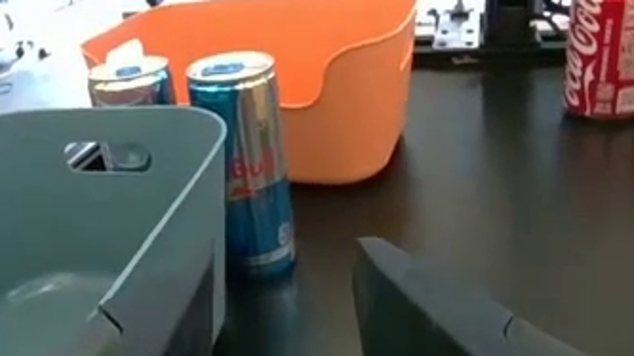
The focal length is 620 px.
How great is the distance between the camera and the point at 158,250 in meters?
0.25

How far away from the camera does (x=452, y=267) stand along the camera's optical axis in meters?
0.42

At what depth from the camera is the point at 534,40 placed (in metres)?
0.78

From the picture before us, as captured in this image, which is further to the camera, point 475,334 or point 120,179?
point 120,179

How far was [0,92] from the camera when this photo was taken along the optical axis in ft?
11.47

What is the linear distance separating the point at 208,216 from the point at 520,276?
0.702 ft

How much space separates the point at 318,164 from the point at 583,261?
0.20 metres

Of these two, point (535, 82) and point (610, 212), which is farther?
point (535, 82)

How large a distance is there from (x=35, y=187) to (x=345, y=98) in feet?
0.76

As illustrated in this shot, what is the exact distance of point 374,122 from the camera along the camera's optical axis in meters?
0.51

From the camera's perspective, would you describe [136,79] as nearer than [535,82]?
Yes

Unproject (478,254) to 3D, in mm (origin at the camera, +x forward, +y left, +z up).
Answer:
(437, -107, -51)

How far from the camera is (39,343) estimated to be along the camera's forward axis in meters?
0.37

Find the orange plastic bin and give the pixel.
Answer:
(324,69)

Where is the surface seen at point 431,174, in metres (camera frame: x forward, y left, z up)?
(0.545, -0.094, 0.004)

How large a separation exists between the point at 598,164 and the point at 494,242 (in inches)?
6.09

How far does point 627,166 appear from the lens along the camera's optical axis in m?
0.54

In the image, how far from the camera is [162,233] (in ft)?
0.82
